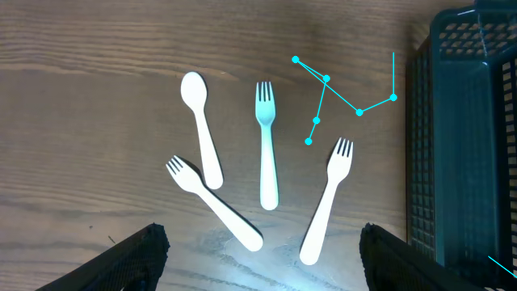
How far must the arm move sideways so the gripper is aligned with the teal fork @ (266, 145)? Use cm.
right by 0.8 centimetres
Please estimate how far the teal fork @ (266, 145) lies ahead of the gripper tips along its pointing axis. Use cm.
23.1 centimetres
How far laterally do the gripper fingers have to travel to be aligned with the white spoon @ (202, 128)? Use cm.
left by 7.7 centimetres
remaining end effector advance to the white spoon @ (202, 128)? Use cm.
25.0 centimetres
